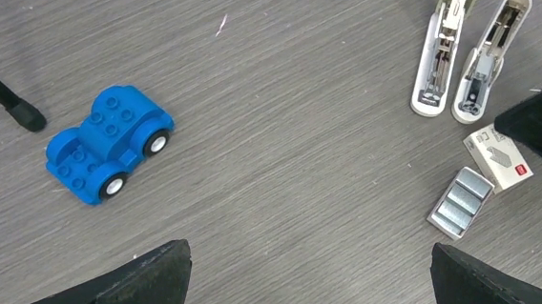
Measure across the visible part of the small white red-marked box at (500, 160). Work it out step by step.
True span ≈ 5.5 cm
Edges: (481, 129), (515, 185)
Span in pixels = √((515 − 481)² + (185 − 129)²) = 66 px
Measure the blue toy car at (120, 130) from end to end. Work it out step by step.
True span ≈ 9.4 cm
Edges: (64, 185), (151, 101)
Span in pixels = √((151 − 64)² + (185 − 101)²) = 121 px
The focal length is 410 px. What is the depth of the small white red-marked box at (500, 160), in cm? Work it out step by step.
Distance = focal length × true span ÷ span in pixels = 410 × 5.5 ÷ 66 = 34.2 cm
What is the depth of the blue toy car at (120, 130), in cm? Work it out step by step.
Distance = focal length × true span ÷ span in pixels = 410 × 9.4 ÷ 121 = 31.9 cm
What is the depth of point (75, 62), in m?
0.36
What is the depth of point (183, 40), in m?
0.37
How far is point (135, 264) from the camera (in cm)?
11.2
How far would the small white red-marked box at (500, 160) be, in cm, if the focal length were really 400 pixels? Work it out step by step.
Distance = focal length × true span ÷ span in pixels = 400 × 5.5 ÷ 66 = 33.3 cm
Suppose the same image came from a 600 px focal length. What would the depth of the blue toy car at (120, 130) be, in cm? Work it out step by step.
Distance = focal length × true span ÷ span in pixels = 600 × 9.4 ÷ 121 = 46.6 cm
